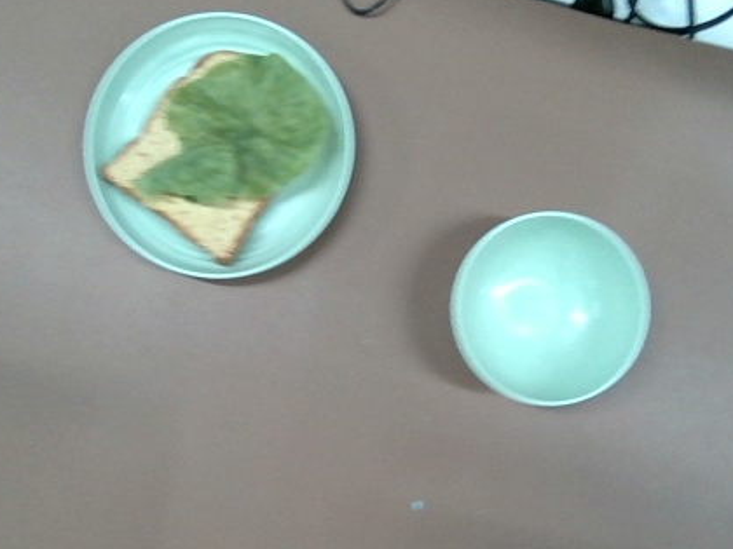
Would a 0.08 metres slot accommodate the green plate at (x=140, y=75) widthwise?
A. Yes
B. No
B
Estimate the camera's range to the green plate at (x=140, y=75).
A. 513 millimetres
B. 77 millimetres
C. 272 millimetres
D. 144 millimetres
A
